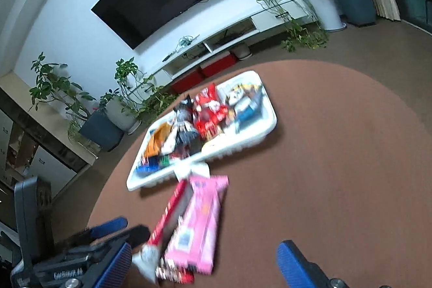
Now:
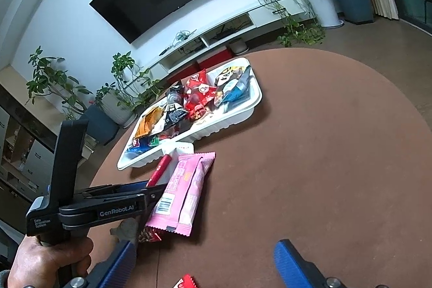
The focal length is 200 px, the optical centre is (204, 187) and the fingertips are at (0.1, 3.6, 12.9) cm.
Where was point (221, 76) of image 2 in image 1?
[232, 93]
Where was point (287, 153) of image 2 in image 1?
[301, 181]
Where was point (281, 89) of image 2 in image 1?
[293, 108]
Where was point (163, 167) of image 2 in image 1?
[179, 194]
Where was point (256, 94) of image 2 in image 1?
[271, 116]
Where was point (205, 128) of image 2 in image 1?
[218, 151]
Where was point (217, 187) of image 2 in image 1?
[232, 215]
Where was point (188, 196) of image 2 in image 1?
[208, 232]
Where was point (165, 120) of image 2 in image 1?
[175, 139]
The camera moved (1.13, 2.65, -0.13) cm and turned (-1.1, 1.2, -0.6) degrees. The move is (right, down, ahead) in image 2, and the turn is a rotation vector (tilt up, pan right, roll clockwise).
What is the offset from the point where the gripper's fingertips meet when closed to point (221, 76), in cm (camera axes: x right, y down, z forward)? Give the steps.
In image 1: (232, 93)
Lens distortion: too large to triangulate
Depth by eye ≈ 26.7 cm
Right of the camera ≈ 2.6 cm
Down from the camera ≈ -16.8 cm
From the fingertips = (right, down, depth) - fingertips = (2.6, -16.8, 26.7) - (0.1, 3.6, 12.9) = (2.5, -20.4, 13.8) cm
Between the fingers? no
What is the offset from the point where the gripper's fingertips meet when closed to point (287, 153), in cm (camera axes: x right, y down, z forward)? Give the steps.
In image 1: (301, 181)
Lens distortion: too large to triangulate
Depth by eye ≈ 18.8 cm
Right of the camera ≈ 8.4 cm
Down from the camera ≈ -3.4 cm
From the fingertips = (right, down, depth) - fingertips = (8.4, -3.4, 18.8) - (0.1, 3.6, 12.9) = (8.3, -7.0, 5.9) cm
Between the fingers? no
